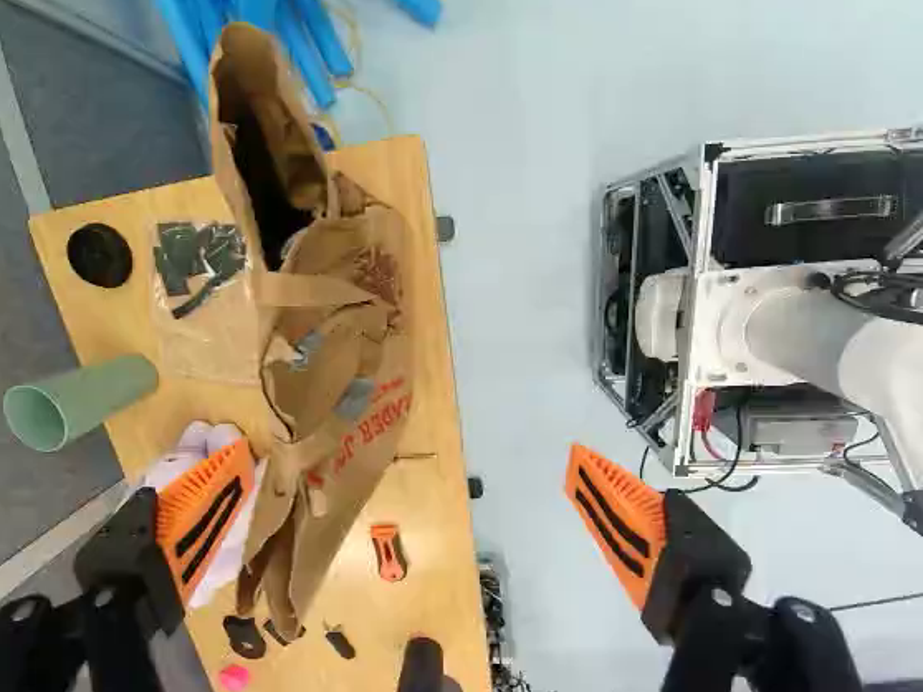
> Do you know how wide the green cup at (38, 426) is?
Looks like 0.083 m.
